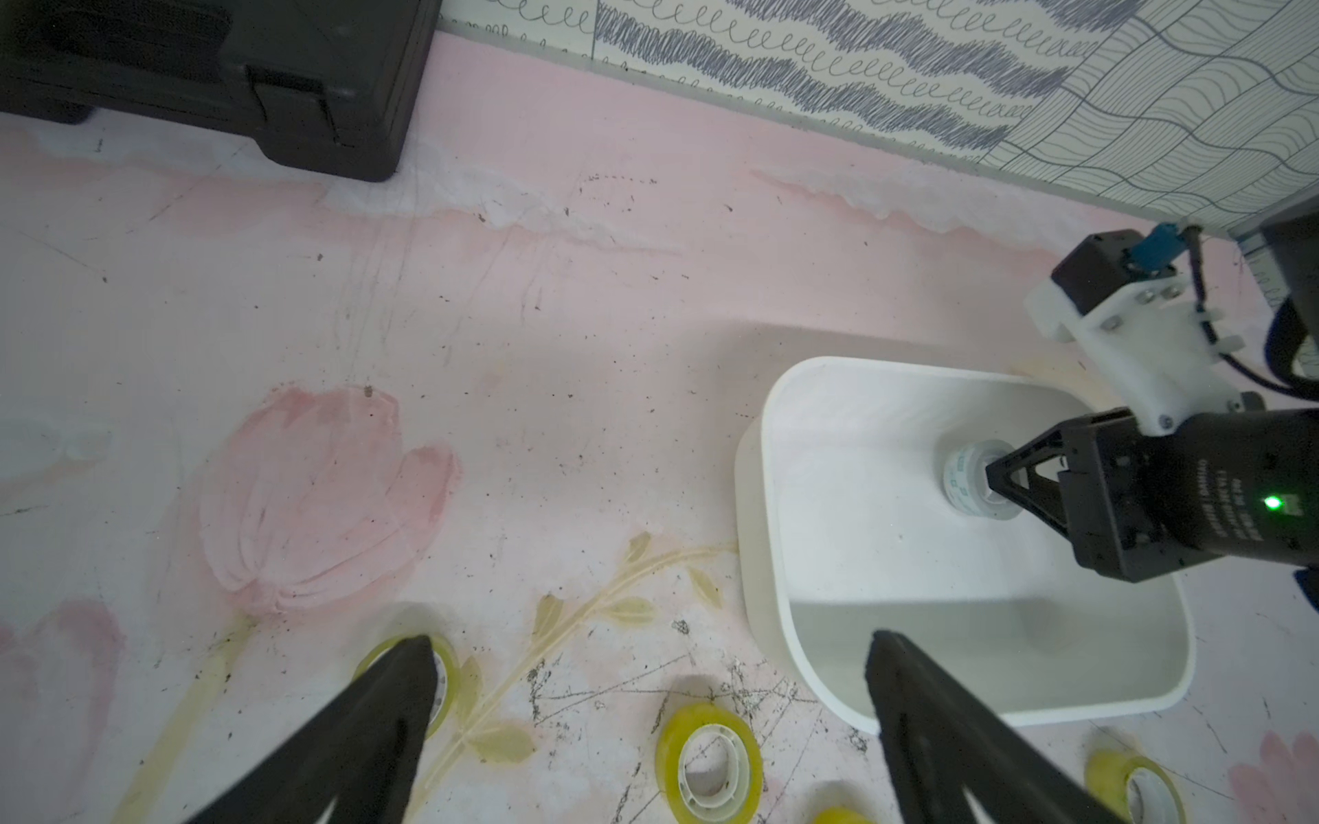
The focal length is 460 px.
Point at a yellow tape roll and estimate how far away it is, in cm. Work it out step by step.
Pixel: (739, 742)
Opposite edges: (655, 763), (762, 763)
Size in the image = 762 − 655 = 107 px
Real size ≈ 5.1 cm
Depth = focal length × real size / size in the image = 460 × 5.1 / 107 = 21.9 cm
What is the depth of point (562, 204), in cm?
32.5
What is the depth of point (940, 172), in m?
0.443
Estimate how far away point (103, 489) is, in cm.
20.9
